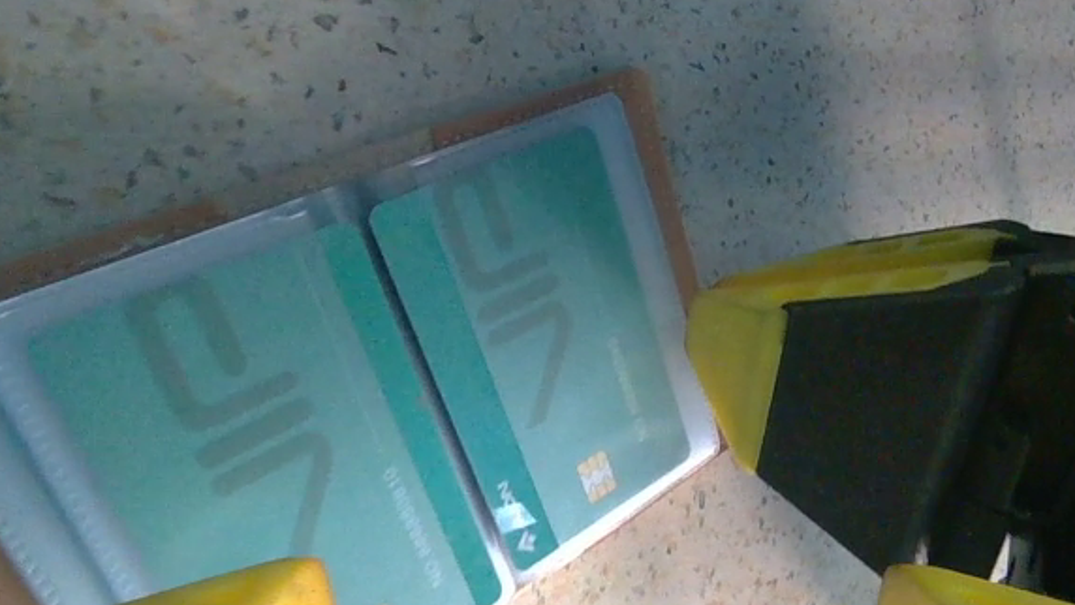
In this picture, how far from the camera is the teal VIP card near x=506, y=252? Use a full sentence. Along the camera's viewing axis, the teal VIP card near x=506, y=252 is 0.152 m out.
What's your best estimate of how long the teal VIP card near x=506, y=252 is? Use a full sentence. In the real world, the longest dimension of the teal VIP card near x=506, y=252 is about 0.085 m.
